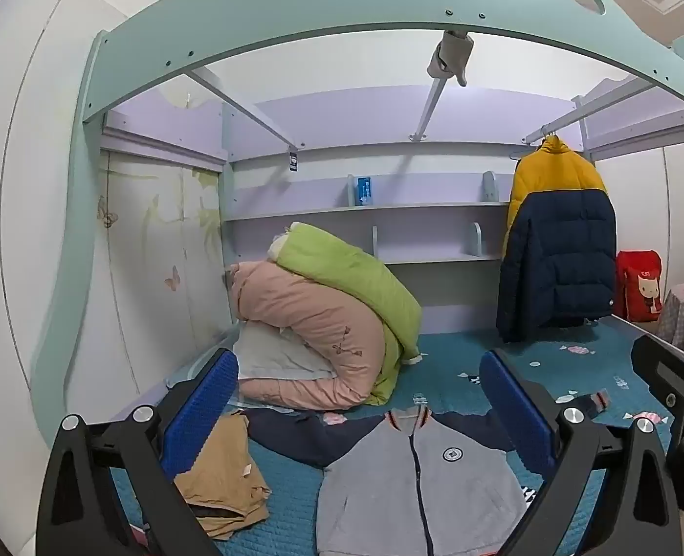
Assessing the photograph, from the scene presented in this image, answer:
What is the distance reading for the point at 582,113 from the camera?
0.636 metres

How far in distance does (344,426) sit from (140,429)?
30.93 inches

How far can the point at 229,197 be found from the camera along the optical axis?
4.341 ft

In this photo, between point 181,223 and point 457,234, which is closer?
point 181,223

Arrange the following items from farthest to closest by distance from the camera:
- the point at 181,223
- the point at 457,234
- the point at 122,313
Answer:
the point at 457,234 → the point at 181,223 → the point at 122,313

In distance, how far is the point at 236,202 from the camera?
1.353 meters

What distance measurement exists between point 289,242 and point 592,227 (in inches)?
43.65

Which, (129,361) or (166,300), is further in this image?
(166,300)

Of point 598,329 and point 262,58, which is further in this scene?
point 262,58

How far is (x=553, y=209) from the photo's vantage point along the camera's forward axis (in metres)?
0.862

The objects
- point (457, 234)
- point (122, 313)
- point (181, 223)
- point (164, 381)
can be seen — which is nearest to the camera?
point (122, 313)

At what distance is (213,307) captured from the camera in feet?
4.053

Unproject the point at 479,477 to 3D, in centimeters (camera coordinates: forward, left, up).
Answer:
(49.3, -28.7, -43.4)

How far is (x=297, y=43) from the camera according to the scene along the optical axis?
46.21 inches

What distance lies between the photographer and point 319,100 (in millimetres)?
1214

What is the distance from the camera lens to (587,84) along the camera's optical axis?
3.018 feet

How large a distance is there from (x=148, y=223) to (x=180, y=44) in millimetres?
613

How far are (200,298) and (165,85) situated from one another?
84.4 centimetres

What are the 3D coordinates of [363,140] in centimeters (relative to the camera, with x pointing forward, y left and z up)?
(121.9, -8.9, 60.3)

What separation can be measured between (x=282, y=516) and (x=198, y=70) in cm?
93.7

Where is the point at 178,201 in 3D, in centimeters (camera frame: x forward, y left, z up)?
(99.6, 62.4, 28.2)

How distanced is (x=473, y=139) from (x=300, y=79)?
2.803 feet

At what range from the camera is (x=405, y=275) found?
1.307 meters
